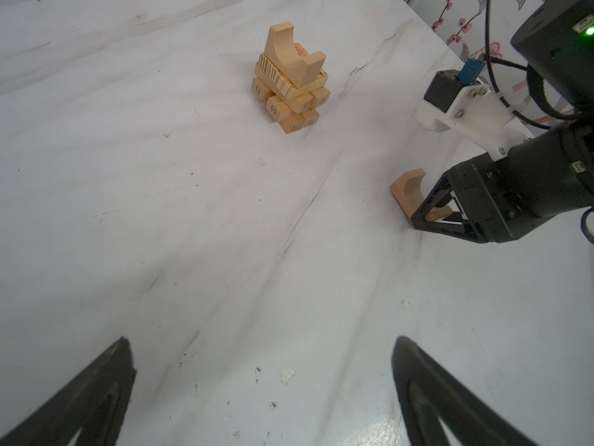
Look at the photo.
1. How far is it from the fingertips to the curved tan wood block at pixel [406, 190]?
Approximately 28 centimeters.
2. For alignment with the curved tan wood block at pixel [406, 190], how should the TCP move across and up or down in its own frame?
17 centimeters to the right; 4 centimeters down.
